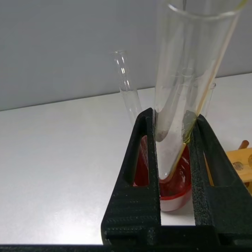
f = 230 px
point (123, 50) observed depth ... 353mm
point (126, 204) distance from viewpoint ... 77mm
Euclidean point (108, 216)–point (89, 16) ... 299mm
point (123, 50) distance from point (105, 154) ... 166mm
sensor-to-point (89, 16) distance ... 310mm
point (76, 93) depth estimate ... 431mm
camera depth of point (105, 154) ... 366mm
